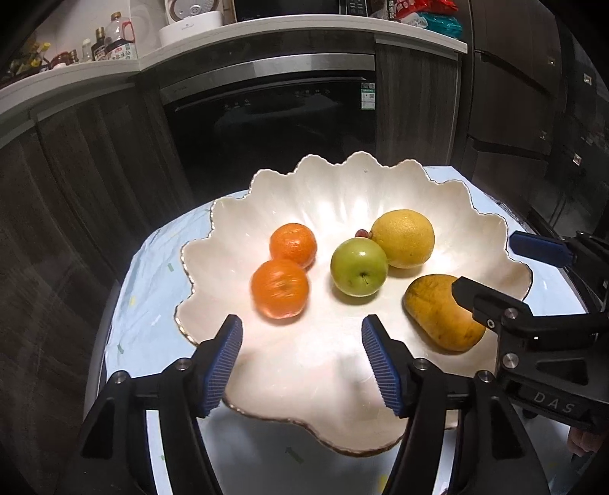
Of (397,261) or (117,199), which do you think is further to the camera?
(117,199)

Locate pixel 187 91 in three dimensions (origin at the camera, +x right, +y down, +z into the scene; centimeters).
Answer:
(-29.7, -43.0, 43.6)

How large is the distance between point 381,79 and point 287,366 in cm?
71.6

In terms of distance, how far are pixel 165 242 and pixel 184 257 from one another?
15.2 centimetres

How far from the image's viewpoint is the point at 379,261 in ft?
0.564

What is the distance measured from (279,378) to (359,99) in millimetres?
683

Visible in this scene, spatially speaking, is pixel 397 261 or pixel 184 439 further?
pixel 397 261

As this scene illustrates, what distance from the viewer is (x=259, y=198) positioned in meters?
0.238

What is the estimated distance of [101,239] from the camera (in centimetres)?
28.7

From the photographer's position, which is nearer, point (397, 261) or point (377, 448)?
point (377, 448)

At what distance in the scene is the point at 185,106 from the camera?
464 millimetres

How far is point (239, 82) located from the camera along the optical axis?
1.492ft

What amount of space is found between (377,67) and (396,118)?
177 mm

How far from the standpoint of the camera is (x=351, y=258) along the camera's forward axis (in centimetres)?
17.2

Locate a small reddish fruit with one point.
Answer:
[362, 233]

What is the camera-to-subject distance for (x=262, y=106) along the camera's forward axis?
51.7 centimetres

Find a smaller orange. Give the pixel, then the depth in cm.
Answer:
(293, 245), 20.5 cm

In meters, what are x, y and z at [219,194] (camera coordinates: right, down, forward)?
(-0.260, -0.203, 0.686)

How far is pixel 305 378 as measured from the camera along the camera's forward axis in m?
0.144
